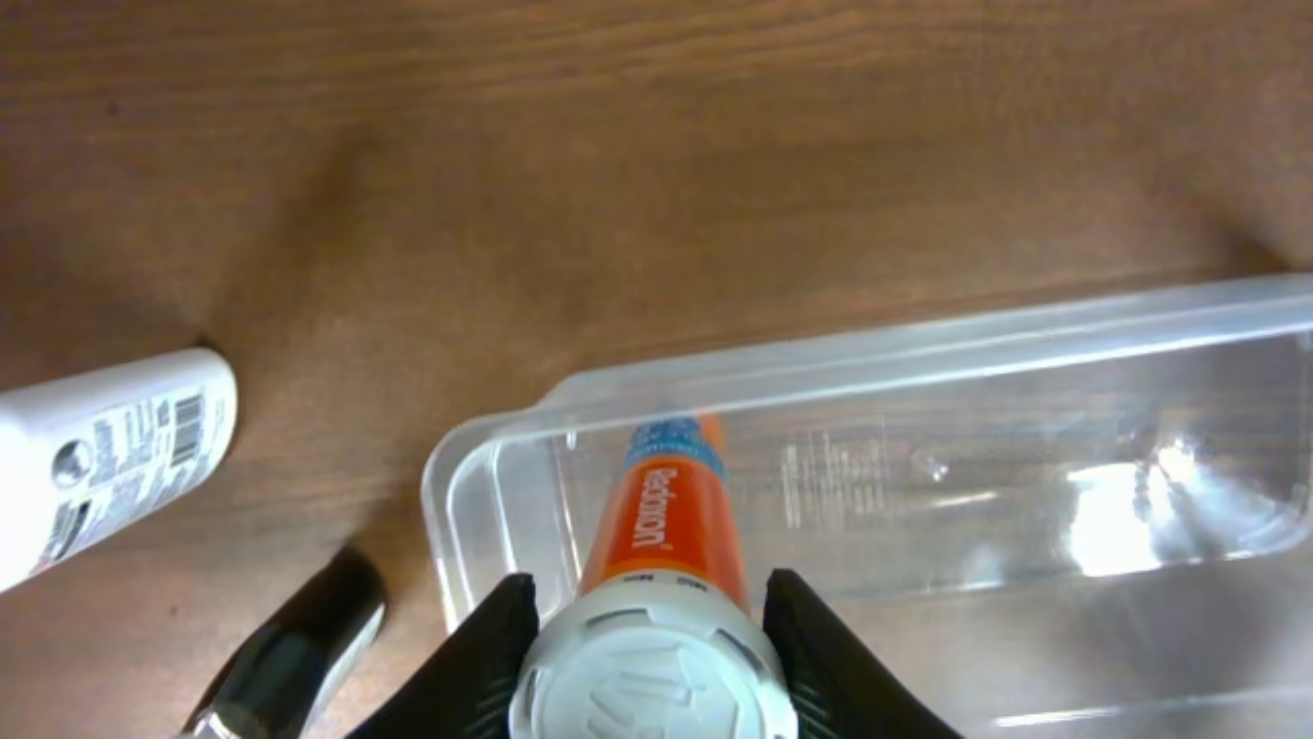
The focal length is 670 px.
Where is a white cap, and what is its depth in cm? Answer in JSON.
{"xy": [649, 664], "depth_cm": 7.8}
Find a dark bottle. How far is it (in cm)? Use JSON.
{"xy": [271, 690], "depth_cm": 21.4}
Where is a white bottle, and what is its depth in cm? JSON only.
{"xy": [115, 434], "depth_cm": 20.6}
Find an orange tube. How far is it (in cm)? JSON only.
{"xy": [667, 532], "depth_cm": 10.2}
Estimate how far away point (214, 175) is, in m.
0.252
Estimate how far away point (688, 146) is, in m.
0.245
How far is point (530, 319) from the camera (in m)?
0.259
